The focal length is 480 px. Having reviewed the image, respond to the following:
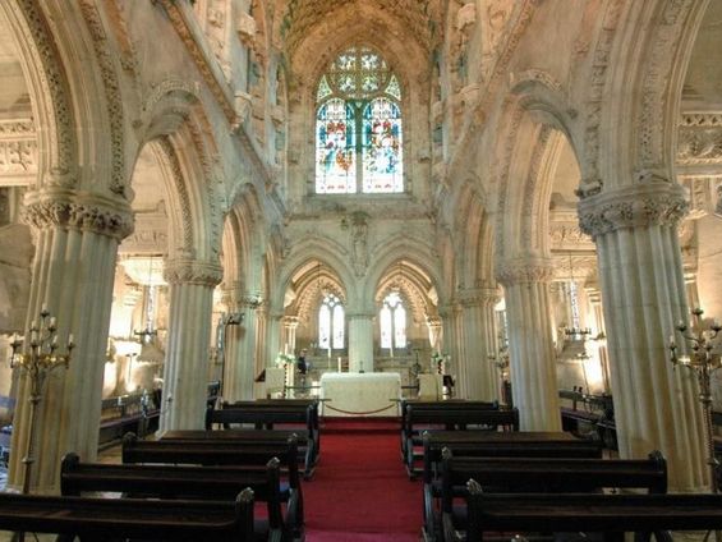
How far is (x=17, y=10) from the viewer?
5.72 meters

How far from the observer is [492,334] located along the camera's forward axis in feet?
50.0

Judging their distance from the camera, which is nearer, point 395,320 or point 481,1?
point 481,1

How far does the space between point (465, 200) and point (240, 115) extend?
7.04 m

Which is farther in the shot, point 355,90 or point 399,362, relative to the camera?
point 399,362

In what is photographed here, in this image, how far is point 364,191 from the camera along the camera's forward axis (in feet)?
71.3

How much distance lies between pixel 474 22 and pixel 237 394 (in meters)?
12.7

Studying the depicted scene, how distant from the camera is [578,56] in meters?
7.17

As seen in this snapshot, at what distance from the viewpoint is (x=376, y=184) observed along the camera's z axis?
71.8 feet

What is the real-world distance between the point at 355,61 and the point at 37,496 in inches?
926

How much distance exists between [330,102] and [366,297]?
973 cm

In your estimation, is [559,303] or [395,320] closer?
[559,303]

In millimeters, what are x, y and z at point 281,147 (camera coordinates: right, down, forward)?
(-3290, -5102, 19876)

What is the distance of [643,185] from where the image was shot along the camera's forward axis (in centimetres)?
620

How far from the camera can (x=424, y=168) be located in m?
21.4

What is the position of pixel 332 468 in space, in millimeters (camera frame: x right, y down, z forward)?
(-508, 3532, 8621)

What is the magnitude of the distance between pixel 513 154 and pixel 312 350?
2184cm

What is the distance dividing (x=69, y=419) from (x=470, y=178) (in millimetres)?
11015

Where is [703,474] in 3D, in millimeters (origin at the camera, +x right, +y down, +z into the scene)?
(3951, 2355, 5700)

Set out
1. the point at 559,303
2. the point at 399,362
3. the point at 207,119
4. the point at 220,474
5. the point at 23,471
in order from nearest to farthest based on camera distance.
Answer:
the point at 220,474
the point at 23,471
the point at 207,119
the point at 559,303
the point at 399,362

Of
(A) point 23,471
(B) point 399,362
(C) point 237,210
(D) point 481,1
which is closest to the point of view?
(A) point 23,471

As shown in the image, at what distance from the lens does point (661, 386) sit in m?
5.89

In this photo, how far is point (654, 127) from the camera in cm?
632
